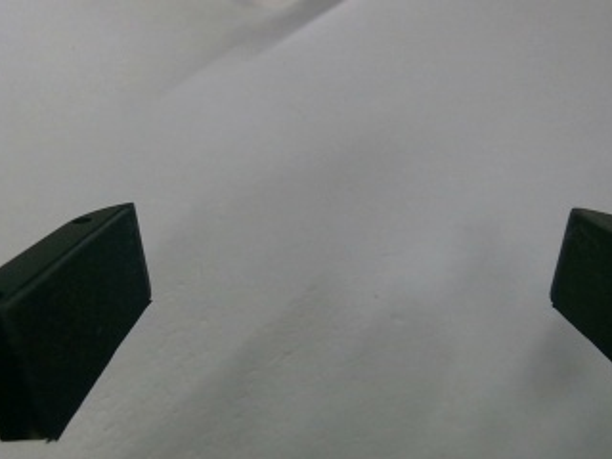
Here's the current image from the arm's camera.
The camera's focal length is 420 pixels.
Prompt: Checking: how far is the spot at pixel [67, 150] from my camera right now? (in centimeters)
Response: 19.0 centimeters

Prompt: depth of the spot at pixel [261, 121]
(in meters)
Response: 0.179 meters

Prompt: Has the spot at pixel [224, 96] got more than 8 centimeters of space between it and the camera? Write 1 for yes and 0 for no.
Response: 1

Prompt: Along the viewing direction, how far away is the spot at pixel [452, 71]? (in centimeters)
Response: 17.7 centimeters

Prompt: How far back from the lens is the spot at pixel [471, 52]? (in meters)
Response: 0.181 meters

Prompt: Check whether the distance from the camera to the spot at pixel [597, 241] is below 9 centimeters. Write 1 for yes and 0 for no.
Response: 1

